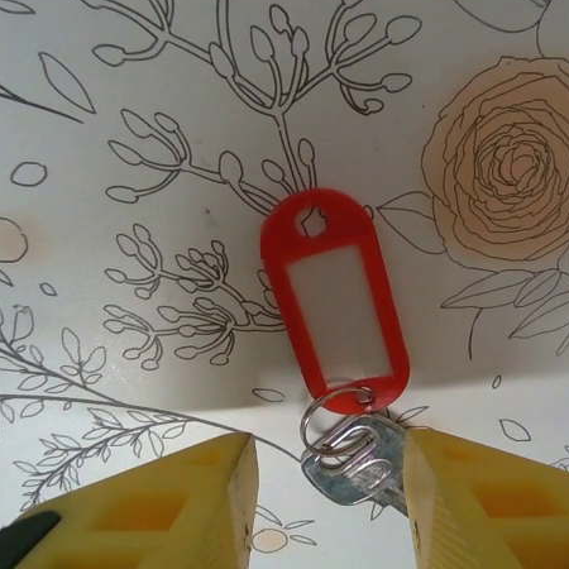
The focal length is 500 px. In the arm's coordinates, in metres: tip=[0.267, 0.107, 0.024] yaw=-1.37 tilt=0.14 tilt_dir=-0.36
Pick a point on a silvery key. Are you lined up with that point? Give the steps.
Silvery key: at (353, 465)
Where the gripper would land: (325, 410)
Offset right in the picture ~ 0.006 m
Offset up in the picture ~ -0.016 m
Picture right, in the arm's axes = (cos(yaw), sin(yaw)) = (cos(-1.37), sin(-1.37)) = (0.199, -0.980)
Picture up, in the arm's axes = (-sin(yaw), cos(yaw)) = (0.980, 0.199)
Move = offset right * picture right + offset up * picture up = 0.006 * (0.199, -0.980) + (-0.016) * (0.980, 0.199) = (-0.014, -0.009) m
New position = tip + move = (0.267, 0.107) + (-0.014, -0.009) = (0.253, 0.098) m
Length of the move = sqrt((-0.014)**2 + (-0.009)**2) = 0.017 m
Lined up (within 0.02 m)? 0.017 < 0.02, so yes
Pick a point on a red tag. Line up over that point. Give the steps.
Red tag: at (334, 297)
Where the gripper would land: (325, 410)
Offset right in the picture ~ 0.002 m
Offset up in the picture ~ 0.026 m
Picture right, in the arm's axes = (cos(yaw), sin(yaw)) = (cos(-1.37), sin(-1.37)) = (0.199, -0.980)
Picture up, in the arm's axes = (-sin(yaw), cos(yaw)) = (0.980, 0.199)
Move = offset right * picture right + offset up * picture up = 0.002 * (0.199, -0.980) + 0.026 * (0.980, 0.199) = (0.026, 0.003) m
New position = tip + move = (0.267, 0.107) + (0.026, 0.003) = (0.293, 0.110) m
Length of the move = sqrt(0.026**2 + 0.003**2) = 0.026 m
Lined up already (within 0.02 m)? 0.026 >= 0.02, so no
